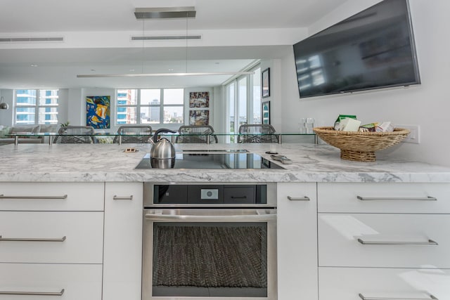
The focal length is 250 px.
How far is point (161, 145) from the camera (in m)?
1.39
